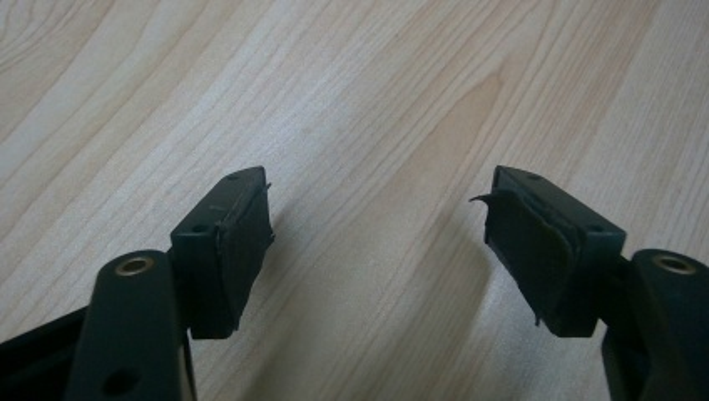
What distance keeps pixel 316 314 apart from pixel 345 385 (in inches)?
0.74

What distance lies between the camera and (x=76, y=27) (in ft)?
0.421

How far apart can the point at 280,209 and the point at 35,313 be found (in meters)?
0.068

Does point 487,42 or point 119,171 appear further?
point 487,42

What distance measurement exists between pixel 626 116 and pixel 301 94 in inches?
4.50

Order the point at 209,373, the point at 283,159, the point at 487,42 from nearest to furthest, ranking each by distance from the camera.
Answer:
the point at 209,373, the point at 283,159, the point at 487,42

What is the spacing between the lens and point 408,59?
13.1 cm

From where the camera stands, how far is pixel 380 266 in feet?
0.338

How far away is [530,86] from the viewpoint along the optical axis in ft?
0.424

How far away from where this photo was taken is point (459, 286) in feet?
0.335

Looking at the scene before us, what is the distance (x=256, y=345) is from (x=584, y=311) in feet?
0.250

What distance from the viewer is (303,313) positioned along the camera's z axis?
0.098 metres

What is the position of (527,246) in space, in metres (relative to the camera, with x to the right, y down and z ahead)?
(0.039, 0.011, 0.081)

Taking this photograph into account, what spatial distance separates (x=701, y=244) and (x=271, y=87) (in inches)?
5.71

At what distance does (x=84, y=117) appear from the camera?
11.5 cm

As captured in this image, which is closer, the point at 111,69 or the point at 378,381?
the point at 378,381

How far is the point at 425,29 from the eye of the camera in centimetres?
13.7

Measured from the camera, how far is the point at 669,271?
0.061 m

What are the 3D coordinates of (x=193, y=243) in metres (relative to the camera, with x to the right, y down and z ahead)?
(-0.028, 0.008, 0.064)

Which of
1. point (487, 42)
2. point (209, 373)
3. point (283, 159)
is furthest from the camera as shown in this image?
point (487, 42)

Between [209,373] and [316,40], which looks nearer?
[209,373]

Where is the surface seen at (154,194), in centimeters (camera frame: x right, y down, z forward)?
(-5.9, -0.2, 10.7)
